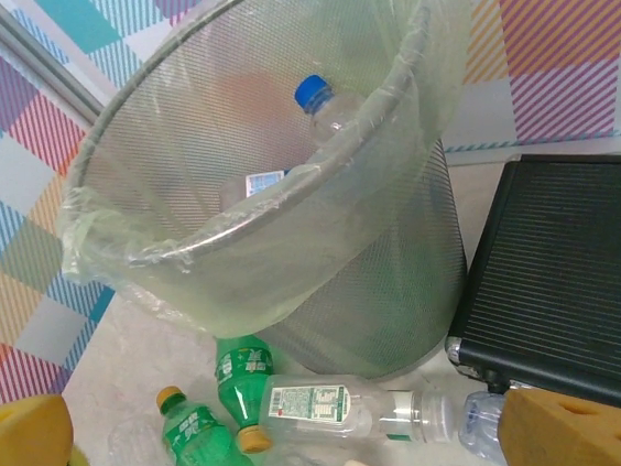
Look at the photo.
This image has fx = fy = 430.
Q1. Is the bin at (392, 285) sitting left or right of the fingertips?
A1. Right.

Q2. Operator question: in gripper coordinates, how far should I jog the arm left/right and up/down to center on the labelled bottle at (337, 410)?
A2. 0.048 meters to the right and 0.205 meters down.

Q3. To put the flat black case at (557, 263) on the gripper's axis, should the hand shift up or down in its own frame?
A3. Down.

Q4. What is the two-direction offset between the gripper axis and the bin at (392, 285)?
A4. 0.075 meters to the right and 0.075 meters down.

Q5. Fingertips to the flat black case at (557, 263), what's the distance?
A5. ~0.319 meters.

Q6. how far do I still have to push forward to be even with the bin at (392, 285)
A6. ~0.183 meters.

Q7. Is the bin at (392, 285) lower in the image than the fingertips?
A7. No.

